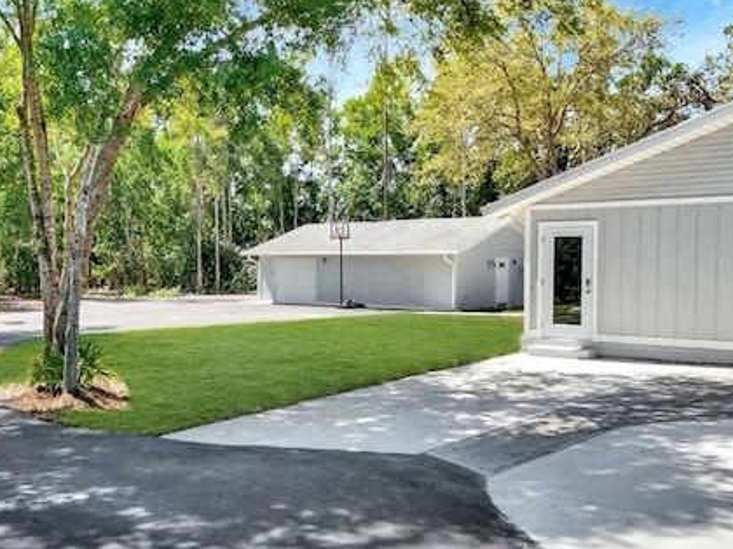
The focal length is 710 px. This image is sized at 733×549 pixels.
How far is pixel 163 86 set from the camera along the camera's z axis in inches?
285

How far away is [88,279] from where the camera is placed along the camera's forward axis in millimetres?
40738

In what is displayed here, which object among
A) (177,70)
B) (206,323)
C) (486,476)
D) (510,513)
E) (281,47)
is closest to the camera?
(510,513)

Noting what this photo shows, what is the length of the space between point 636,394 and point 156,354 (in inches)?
304

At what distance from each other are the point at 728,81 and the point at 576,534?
988 inches

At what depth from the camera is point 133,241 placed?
131 feet

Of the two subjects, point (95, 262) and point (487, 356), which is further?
point (95, 262)

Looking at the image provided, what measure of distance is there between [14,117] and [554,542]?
1091 centimetres

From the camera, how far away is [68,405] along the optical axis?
7.76 meters

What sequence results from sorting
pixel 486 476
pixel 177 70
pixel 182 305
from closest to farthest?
pixel 486 476, pixel 177 70, pixel 182 305

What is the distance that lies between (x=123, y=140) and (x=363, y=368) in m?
4.98

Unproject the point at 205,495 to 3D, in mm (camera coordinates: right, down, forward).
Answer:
(-1105, 1509, 4850)

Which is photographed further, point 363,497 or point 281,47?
point 281,47

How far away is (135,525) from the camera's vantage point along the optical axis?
4.26 m

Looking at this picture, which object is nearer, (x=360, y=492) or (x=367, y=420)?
(x=360, y=492)

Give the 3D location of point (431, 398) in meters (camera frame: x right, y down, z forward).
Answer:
(0.77, 1.48, 8.68)

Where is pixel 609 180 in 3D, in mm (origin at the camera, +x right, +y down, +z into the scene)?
(3890, -1526, 11671)

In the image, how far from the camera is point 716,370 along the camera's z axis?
10594 mm

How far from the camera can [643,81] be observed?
21.5 metres

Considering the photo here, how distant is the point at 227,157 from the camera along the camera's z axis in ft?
122

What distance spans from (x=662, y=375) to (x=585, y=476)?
540cm

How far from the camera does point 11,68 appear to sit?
1123cm

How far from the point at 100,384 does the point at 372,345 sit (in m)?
6.07
